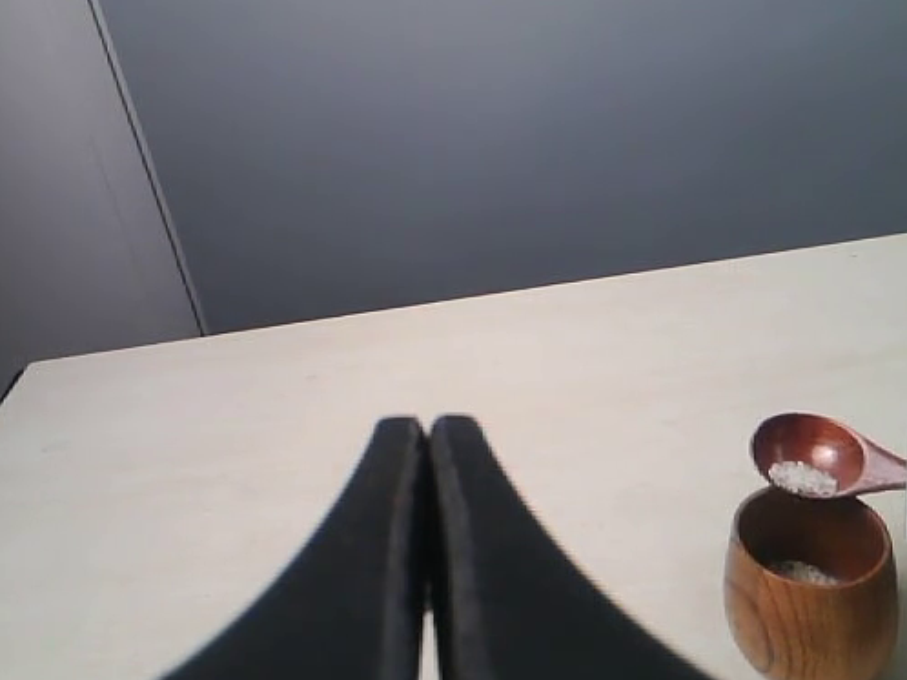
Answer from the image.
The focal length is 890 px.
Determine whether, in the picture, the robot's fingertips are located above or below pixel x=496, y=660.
Above.
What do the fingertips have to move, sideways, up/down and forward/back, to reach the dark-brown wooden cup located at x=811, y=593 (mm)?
164 mm to the right / 198 mm down / 204 mm forward.
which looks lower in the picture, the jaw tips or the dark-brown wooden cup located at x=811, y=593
The dark-brown wooden cup located at x=811, y=593.
